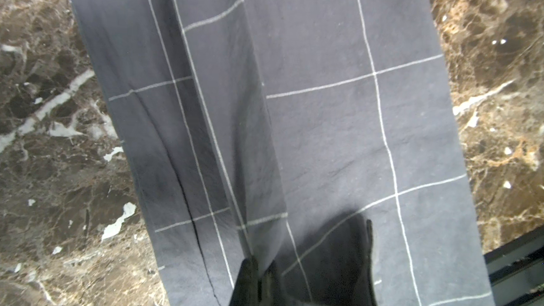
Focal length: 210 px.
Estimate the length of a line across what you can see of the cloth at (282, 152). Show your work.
Actual size ≈ 23.7 cm
Endpoints: (135, 183), (453, 117)
Size in the image = √((453 − 135)² + (183 − 117)²) = 325 px
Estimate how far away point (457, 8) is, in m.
0.163
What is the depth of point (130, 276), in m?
0.147
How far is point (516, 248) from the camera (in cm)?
17.7
